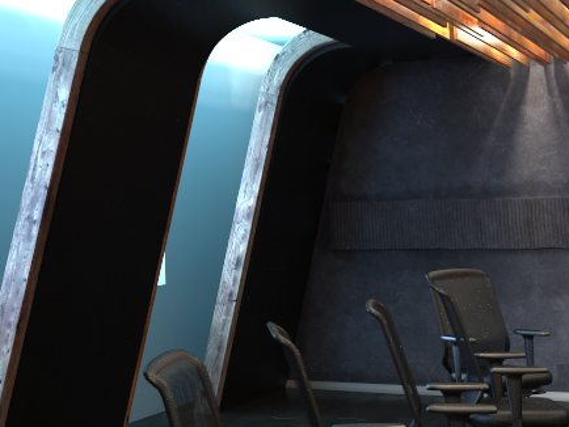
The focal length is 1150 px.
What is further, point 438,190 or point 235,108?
point 235,108

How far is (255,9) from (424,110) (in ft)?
12.2

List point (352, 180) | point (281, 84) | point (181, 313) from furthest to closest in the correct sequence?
1. point (352, 180)
2. point (181, 313)
3. point (281, 84)

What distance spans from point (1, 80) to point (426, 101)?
15.1 feet

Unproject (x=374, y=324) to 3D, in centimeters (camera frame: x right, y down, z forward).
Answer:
(83, 100, 1154)

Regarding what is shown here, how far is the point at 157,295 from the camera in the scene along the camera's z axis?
10472 mm

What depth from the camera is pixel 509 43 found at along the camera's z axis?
929 centimetres

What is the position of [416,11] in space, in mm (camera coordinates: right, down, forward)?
(872, -1305, 7541)

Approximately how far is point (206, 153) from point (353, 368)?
243cm

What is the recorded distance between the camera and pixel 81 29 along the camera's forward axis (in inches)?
276

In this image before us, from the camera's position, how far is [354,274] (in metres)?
11.6

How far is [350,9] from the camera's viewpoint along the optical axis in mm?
8098

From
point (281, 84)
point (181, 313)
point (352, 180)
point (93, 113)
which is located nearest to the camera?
point (93, 113)

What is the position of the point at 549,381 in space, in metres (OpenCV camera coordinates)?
(1.75, 1.07, 8.31)

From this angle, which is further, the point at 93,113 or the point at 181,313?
the point at 181,313

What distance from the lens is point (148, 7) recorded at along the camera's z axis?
727 cm

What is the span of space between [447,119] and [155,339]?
343 centimetres

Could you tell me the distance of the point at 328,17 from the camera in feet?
27.6

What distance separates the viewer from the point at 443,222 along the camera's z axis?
11255mm

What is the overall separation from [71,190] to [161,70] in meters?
1.19

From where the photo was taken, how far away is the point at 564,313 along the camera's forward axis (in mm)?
10900

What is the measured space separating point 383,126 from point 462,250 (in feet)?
4.46
